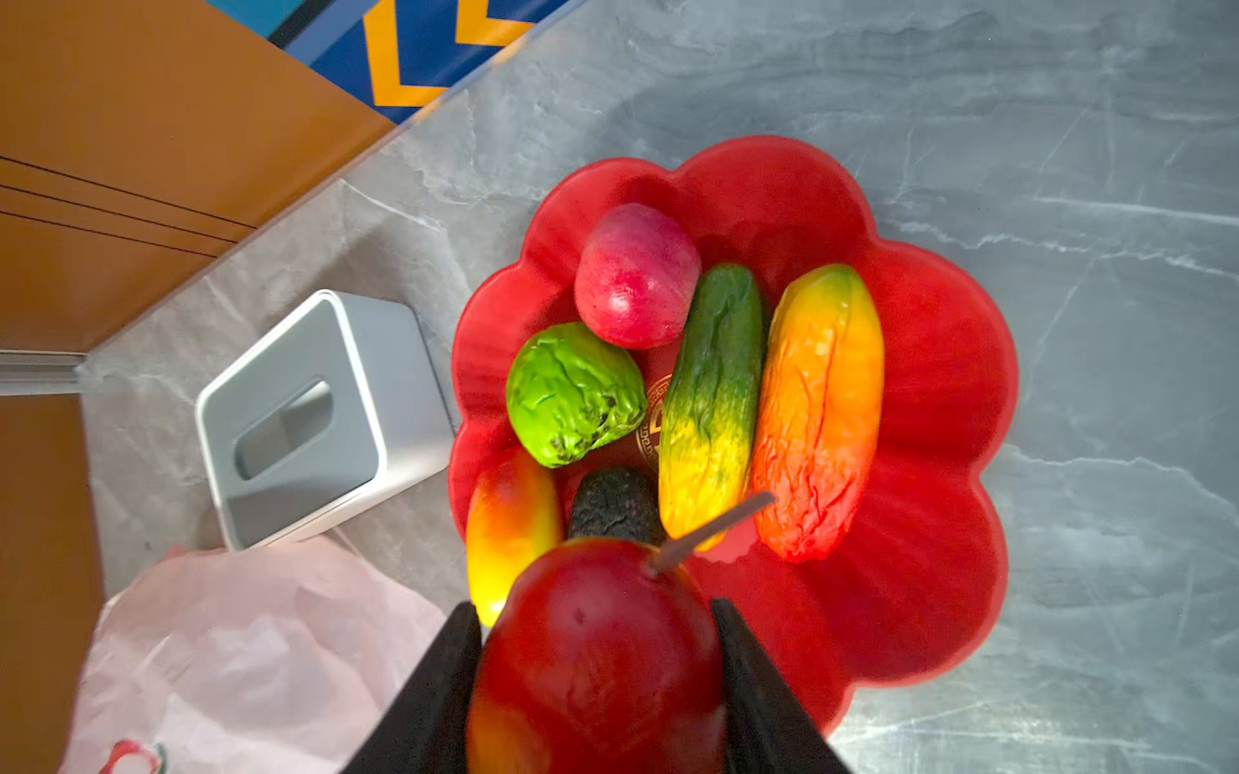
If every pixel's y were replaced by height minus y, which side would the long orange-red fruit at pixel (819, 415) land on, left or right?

right

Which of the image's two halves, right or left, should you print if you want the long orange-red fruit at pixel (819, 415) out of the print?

left

